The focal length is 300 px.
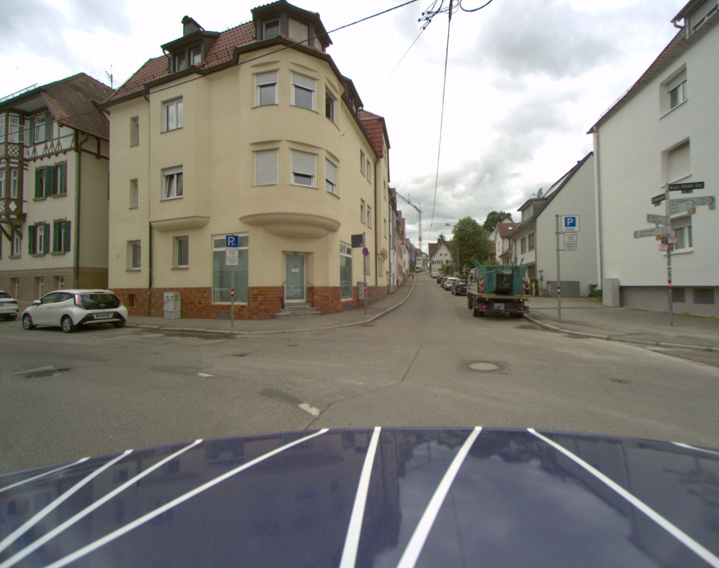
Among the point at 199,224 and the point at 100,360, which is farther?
the point at 199,224

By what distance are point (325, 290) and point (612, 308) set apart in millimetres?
13911

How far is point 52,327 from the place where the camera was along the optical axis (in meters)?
10.8

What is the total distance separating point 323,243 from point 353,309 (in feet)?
14.6

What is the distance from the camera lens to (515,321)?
12.2 m

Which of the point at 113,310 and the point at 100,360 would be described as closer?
the point at 100,360

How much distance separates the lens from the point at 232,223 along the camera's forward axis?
41.0 ft

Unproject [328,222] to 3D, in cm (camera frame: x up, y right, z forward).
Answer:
(249, -122, 1216)

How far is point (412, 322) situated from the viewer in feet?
43.2

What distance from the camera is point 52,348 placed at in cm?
877

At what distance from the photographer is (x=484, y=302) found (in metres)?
11.3

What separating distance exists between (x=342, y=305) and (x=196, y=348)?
6999 millimetres

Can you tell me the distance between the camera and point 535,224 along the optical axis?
23.1 metres

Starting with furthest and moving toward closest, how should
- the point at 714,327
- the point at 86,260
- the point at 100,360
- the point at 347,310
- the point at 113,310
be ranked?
1. the point at 86,260
2. the point at 347,310
3. the point at 113,310
4. the point at 714,327
5. the point at 100,360

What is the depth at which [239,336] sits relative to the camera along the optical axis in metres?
9.98

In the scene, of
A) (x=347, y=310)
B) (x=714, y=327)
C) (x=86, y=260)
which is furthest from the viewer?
(x=86, y=260)

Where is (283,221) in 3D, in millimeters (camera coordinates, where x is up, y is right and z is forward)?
(2362, -2798, 11366)

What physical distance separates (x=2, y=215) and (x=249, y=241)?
17416 millimetres

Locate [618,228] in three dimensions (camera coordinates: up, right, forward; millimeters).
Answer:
(2690, 12551, 13553)

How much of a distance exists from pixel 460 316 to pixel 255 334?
385 inches

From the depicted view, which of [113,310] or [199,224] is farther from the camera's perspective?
[199,224]

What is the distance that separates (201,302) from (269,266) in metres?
3.58

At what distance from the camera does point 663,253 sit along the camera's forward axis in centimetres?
1111
